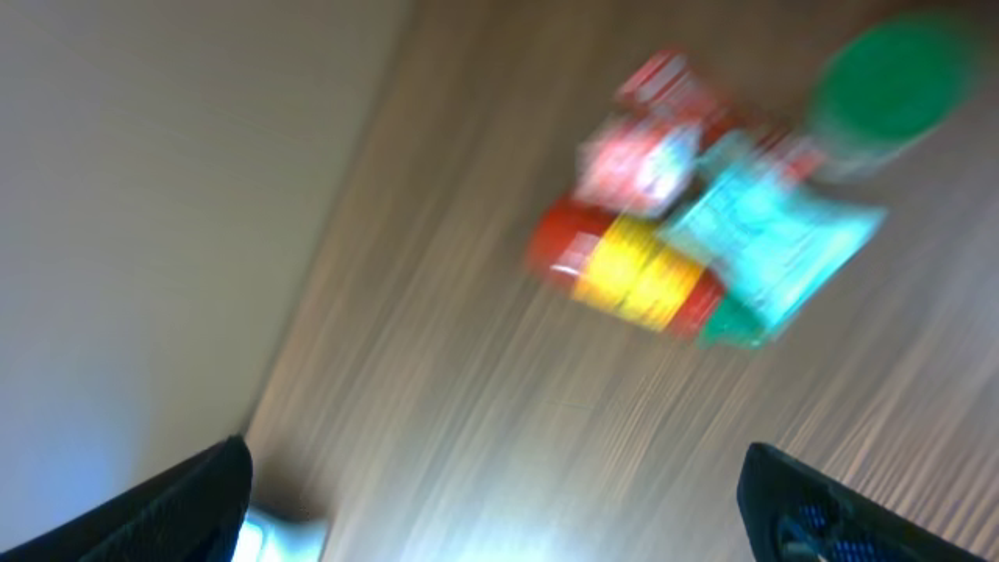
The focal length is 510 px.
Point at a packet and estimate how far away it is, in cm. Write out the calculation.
Pixel: (775, 236)
Opposite edges: (717, 176), (831, 275)
Size in the image = √((831 − 717)² + (275 − 176)²) = 151 px
Actual size ≈ 10.5 cm
Distance from the camera = focal length × actual size / size in the image = 510 × 10.5 / 151 = 35.5 cm
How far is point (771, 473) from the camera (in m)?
0.084
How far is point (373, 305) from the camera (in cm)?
51.5
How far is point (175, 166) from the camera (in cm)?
39.4
